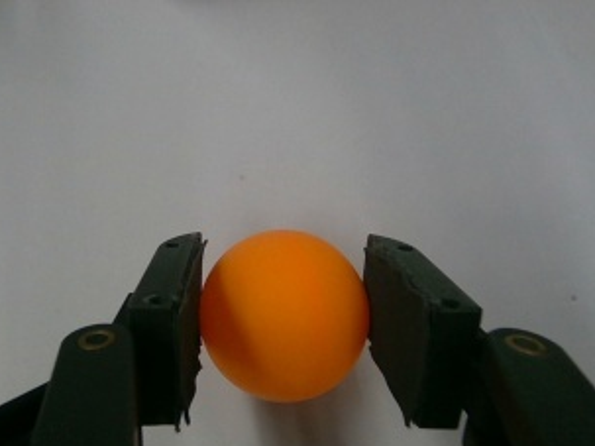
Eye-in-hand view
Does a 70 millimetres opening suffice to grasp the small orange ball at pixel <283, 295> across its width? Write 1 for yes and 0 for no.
1

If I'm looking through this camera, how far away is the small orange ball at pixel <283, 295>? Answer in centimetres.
7.2

